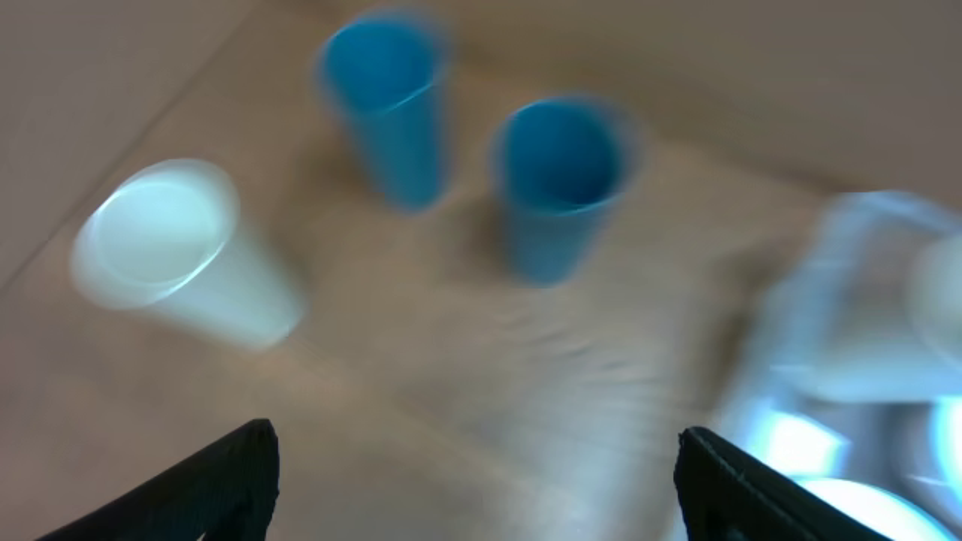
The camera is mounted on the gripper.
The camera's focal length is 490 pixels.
How far past the fingertips, in the pointing direction, is the blue cup at pixel (562, 157) (cm)? A rough figure will do.
Roughly 32 centimetres
Does the blue cup at pixel (562, 157) lie left or right of the jaws?
Right
